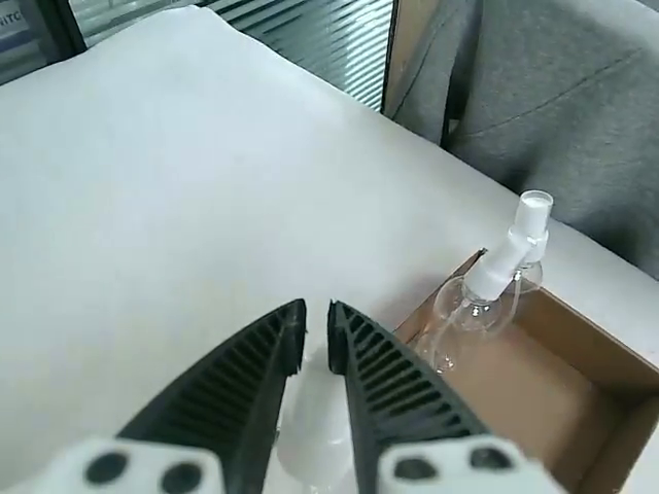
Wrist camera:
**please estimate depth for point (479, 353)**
Close to 36.9 cm.

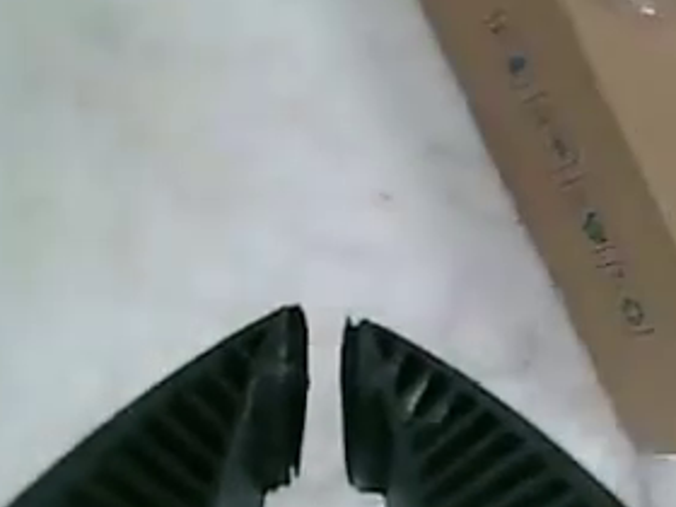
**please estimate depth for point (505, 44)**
Close to 27.2 cm.

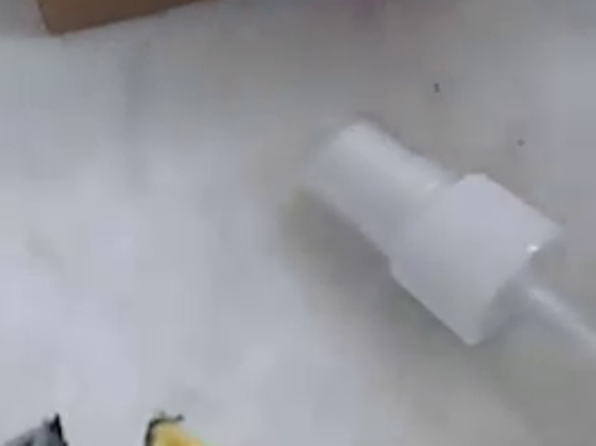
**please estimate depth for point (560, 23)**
Close to 20.6 cm.

